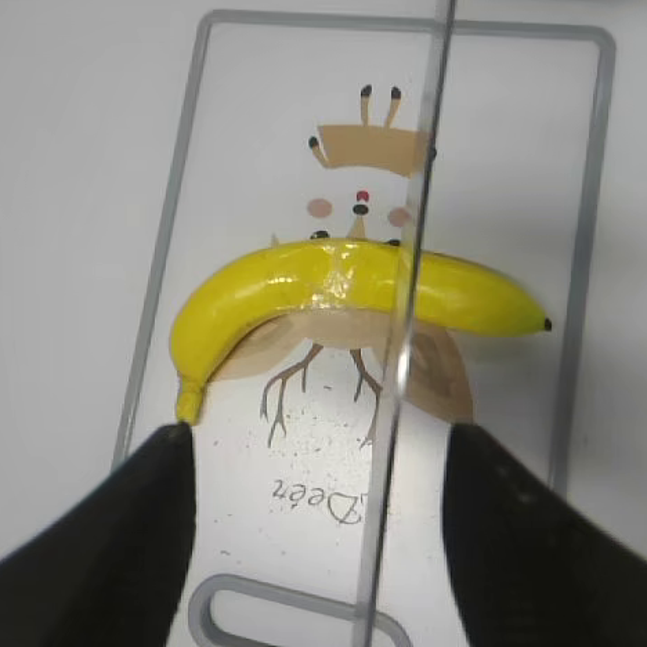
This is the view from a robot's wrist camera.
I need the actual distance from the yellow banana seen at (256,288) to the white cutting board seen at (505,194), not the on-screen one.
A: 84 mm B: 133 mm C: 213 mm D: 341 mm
B: 133 mm
